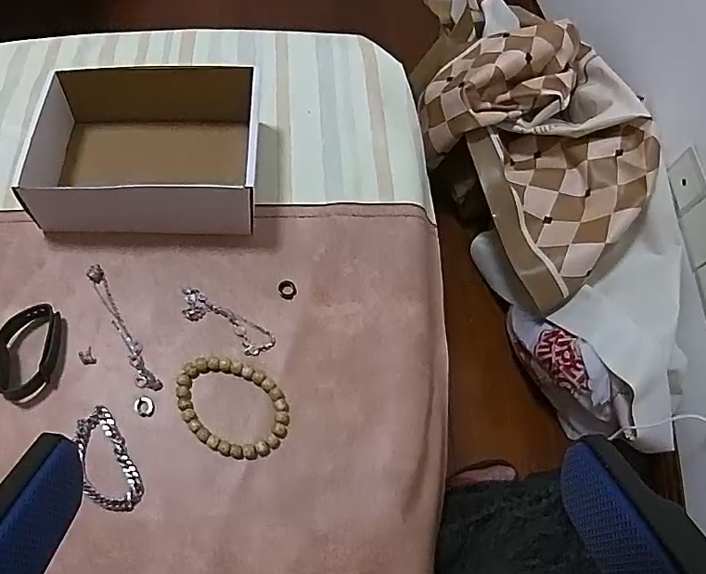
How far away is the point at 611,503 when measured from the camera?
3.57 inches

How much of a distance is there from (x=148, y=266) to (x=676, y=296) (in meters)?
0.744

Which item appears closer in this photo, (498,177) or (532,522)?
(532,522)

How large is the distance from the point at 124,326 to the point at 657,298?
0.732 meters

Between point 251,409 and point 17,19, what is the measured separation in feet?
4.047

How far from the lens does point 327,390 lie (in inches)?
16.17

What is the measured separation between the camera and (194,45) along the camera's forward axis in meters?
0.526

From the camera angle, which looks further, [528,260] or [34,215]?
[528,260]

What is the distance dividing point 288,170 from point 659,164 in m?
0.583

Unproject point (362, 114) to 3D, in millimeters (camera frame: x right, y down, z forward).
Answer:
(9, -158, 511)

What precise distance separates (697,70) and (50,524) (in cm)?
95.0

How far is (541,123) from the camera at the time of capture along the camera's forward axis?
830 millimetres

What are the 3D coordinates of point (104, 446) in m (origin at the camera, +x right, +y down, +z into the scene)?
(-0.175, 0.114, 0.369)

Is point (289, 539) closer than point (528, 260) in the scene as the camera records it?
Yes

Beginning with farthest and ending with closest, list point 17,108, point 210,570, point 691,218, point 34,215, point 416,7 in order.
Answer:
1. point 416,7
2. point 691,218
3. point 17,108
4. point 34,215
5. point 210,570

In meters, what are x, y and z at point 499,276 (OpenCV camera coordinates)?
(0.237, -0.017, 0.908)

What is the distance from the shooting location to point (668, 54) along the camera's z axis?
788 mm

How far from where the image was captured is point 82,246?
42.6cm

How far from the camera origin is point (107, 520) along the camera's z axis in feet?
1.144

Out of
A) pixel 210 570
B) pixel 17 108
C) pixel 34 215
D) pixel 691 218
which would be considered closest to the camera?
pixel 210 570

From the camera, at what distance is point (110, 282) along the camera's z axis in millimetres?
418

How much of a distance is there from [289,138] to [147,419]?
0.268m

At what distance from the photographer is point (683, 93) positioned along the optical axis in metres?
0.770
